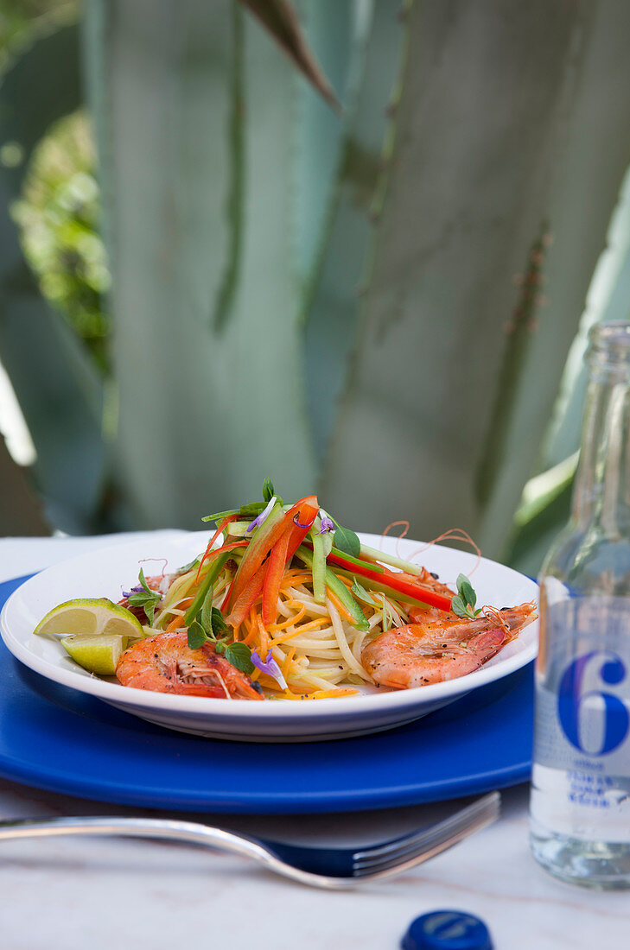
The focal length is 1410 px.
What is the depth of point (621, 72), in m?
0.975
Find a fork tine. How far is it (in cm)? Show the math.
Location: (427, 839)
Edges: (354, 874), (499, 804)
Size in the image = sqrt((499 - 354)**2 + (874 - 804)**2) = 161 px
Real size ~ 5.3 cm
Depth = focal length * real size / size in the image = 1410 * 5.3 / 161 = 46.4 cm
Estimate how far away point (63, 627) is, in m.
0.609
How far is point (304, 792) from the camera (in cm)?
48.8
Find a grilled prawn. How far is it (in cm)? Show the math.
Location: (441, 646)
Edges: (365, 667), (536, 616)
Size in the image = sqrt((536 - 365)**2 + (667 - 616)**2) = 178 px
Real size ~ 7.7 cm
Depth = focal length * real size / size in the image = 1410 * 7.7 / 178 = 61.0 cm
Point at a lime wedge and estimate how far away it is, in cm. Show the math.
Location: (89, 619)
Edges: (40, 620), (139, 620)
Size in the image = 139 - 40 = 99 px
Real size ~ 4.3 cm
Depth = focal length * real size / size in the image = 1410 * 4.3 / 99 = 61.2 cm
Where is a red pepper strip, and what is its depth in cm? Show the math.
Location: (394, 582)
Edges: (327, 557), (449, 605)
Size in the image = sqrt((449 - 327)**2 + (605 - 557)**2) = 131 px
Real size ~ 6.2 cm
Depth = focal length * real size / size in the image = 1410 * 6.2 / 131 = 66.7 cm
